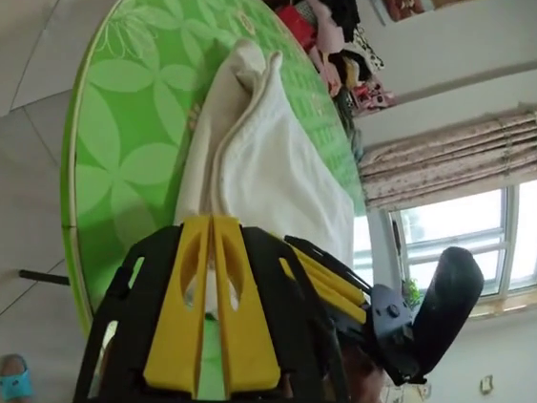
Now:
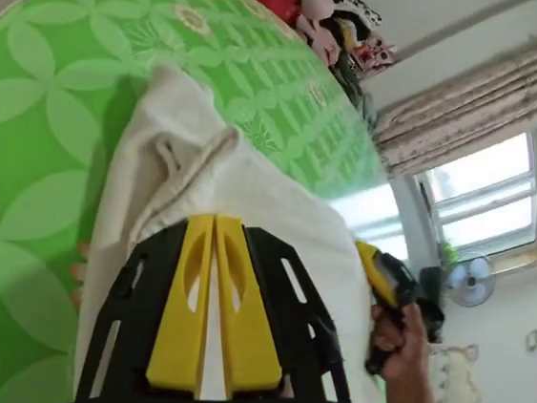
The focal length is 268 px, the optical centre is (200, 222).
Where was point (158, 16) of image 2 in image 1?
[229, 14]
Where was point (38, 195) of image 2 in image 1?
[177, 68]
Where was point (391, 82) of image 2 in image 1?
[381, 124]
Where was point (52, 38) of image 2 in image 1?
[181, 1]
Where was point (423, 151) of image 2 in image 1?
[401, 190]
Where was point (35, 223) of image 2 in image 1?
[175, 79]
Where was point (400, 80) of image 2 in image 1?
[389, 123]
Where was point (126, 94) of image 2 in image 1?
[215, 47]
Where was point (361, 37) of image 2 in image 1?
[362, 78]
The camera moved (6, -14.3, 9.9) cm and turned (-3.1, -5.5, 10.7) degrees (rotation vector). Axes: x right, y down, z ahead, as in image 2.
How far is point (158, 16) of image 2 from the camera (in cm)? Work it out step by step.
Match in image 1: (229, 14)
Lens distortion: too large to triangulate
Estimated depth ≈ 23.7 cm
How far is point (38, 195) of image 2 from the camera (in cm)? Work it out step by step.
Match in image 1: (177, 68)
Lens distortion: too large to triangulate
Estimated depth ≈ 13.1 cm
